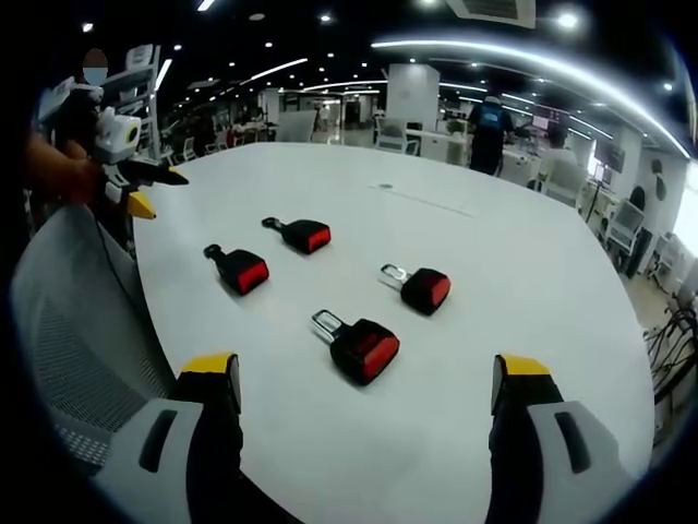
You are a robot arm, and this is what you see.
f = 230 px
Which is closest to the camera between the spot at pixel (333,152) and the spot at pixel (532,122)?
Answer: spot at pixel (333,152)
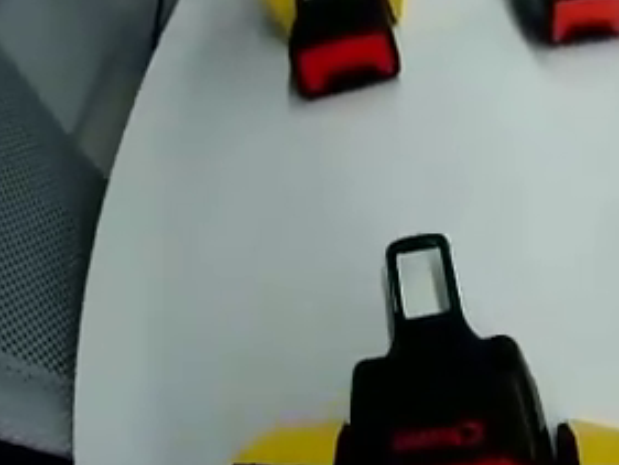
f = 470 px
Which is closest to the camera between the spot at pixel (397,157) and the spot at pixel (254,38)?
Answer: spot at pixel (397,157)
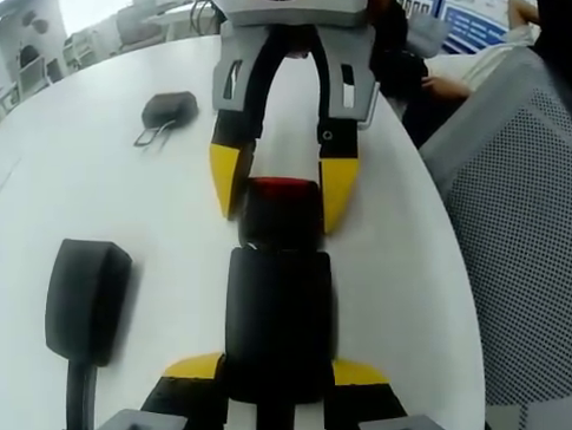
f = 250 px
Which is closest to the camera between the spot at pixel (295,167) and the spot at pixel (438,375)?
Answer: spot at pixel (438,375)
